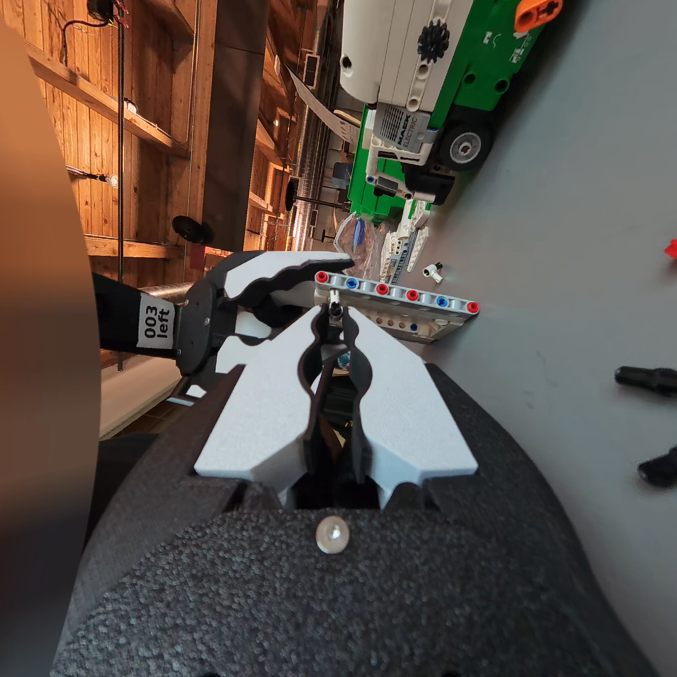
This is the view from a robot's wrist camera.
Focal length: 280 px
Query: Please verify whether the lens is less than 6 cm from the spot at pixel (603, 136).
Result: no
Query: The spot at pixel (193, 620) from the spot at pixel (603, 136), distance, in cm?
Result: 15.6 cm
Query: How far off is the spot at pixel (613, 469) from whoever took this picture, in cm?
Result: 6.7 cm
Query: The spot at pixel (83, 37) to the spot at pixel (76, 87), how far, in cm?
Result: 62.5 cm
